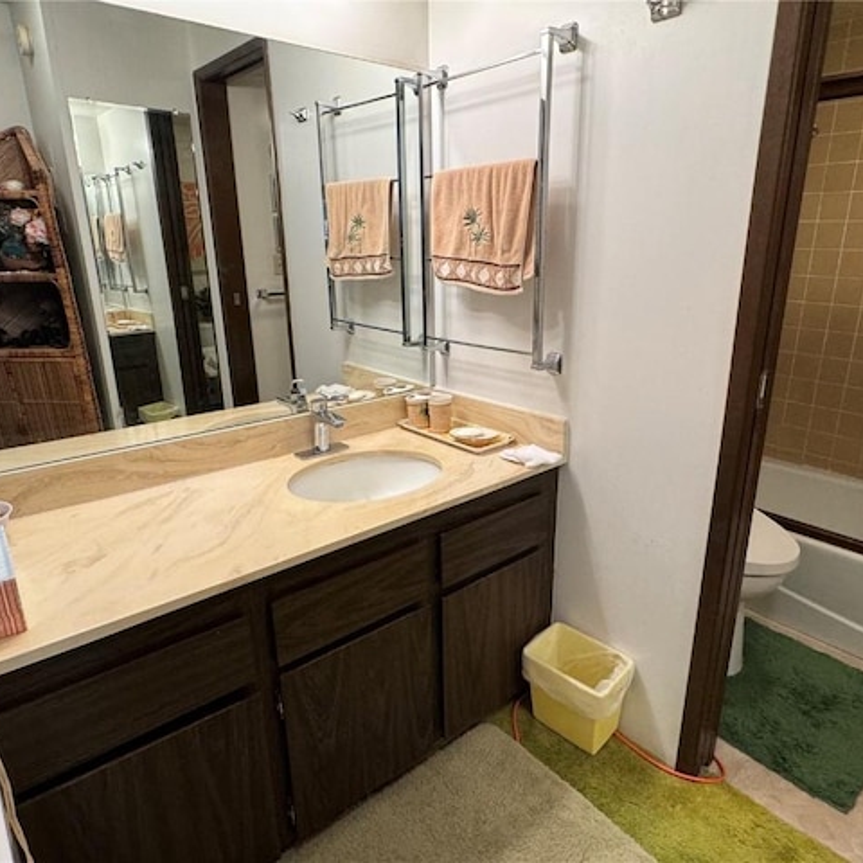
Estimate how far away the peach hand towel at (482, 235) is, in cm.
150.5
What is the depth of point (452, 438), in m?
1.716
